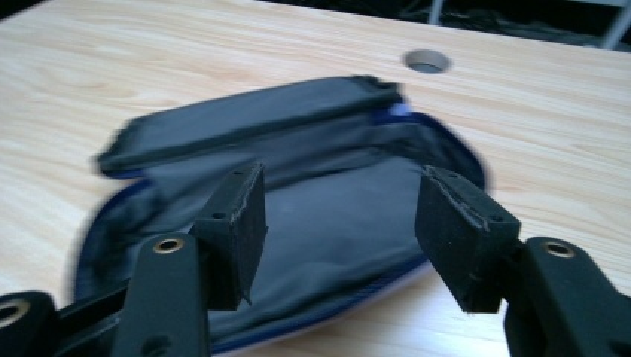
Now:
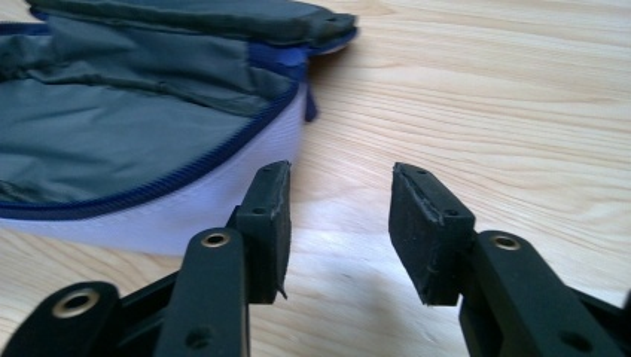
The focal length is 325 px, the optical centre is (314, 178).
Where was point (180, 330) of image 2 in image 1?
on the gripper
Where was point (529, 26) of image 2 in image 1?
[477, 122]
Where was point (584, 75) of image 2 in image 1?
[514, 169]
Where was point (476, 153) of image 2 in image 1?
hidden
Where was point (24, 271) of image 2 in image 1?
hidden
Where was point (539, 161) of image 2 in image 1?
hidden
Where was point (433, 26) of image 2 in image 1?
hidden
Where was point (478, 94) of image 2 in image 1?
hidden
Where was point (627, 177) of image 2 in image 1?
hidden
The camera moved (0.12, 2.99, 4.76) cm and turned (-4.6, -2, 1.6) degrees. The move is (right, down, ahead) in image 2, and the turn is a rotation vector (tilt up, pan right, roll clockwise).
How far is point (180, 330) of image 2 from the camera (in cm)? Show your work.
In image 1: it moves with the camera, so can't triangulate
Estimated depth ≈ 4.8 cm
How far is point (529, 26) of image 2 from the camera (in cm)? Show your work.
In image 1: (477, 122)
Lens distortion: small
Without the rotation = (477, 122) rotated by (4.6, 2, -1.6) degrees = (493, 88)
Shift in y = 88 − 26 = 62 px
Pixels from centre = 88 − 178 = -90 px
Depth = (focal length × move down − pixels from centre × move ahead) ÷ shift = (325 × 2.99 − (-90) × 4.76) ÷ 62 = (971.75 − (-428.4)) ÷ 62 = 1400.15 ÷ 62 = 22.6 cm
